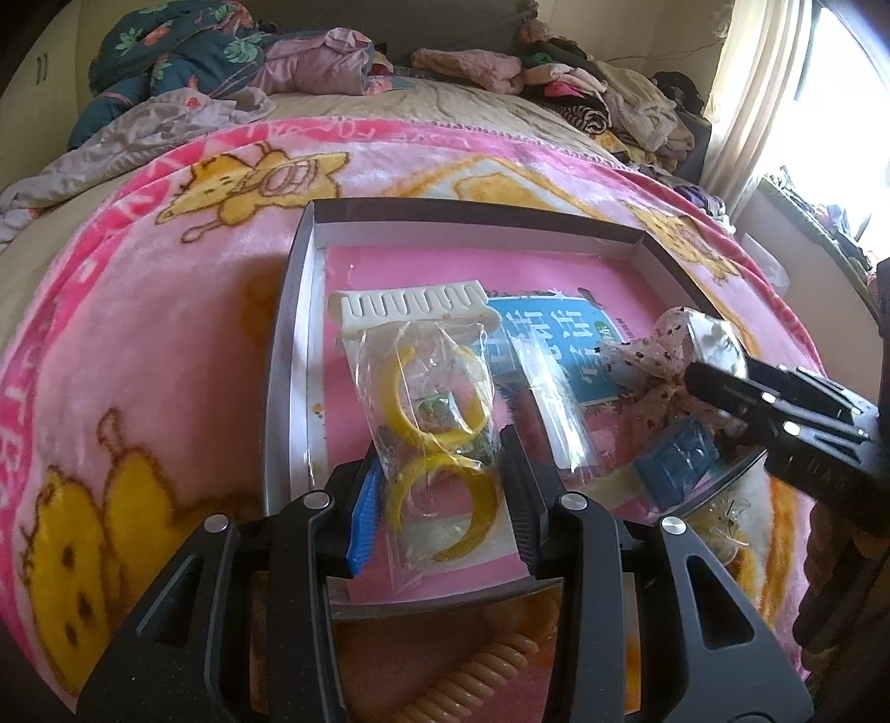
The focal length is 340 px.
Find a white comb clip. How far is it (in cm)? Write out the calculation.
Location: (412, 306)
Opposite edges: (330, 316), (486, 293)
Apparent size = sqrt((486 - 330)**2 + (316 - 293)**2) = 158 px
Actual size ~ 7.1 cm
Depth = focal length * actual size / apparent size = 340 * 7.1 / 158 = 15.3 cm
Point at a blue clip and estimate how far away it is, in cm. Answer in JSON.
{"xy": [673, 462], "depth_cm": 12.5}
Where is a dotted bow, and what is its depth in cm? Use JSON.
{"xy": [668, 345], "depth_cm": 17.5}
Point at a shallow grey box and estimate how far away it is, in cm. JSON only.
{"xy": [290, 312], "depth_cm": 14.4}
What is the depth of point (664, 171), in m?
1.21
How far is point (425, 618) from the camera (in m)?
0.10
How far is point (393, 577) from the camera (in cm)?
10.7
